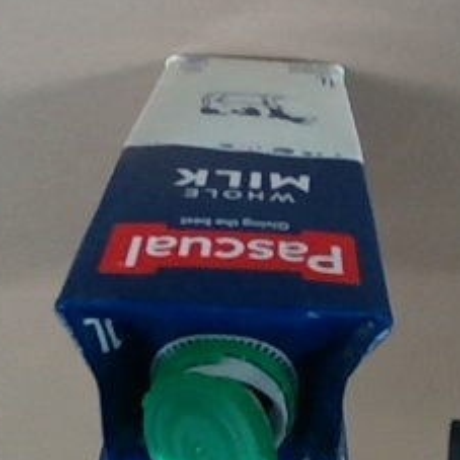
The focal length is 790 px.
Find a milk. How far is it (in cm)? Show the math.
Location: (232, 280)
Opposite edges: (61, 318), (386, 336)
Apparent size = √((386 − 61)² + (336 − 318)²) = 325 px
Real size ≈ 6.8 cm
Distance from the camera = focal length × real size ÷ apparent size = 790 × 6.8 ÷ 325 = 16.5 cm
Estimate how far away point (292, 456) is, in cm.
16.7
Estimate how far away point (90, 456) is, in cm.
42.1
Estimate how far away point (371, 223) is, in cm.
19.9
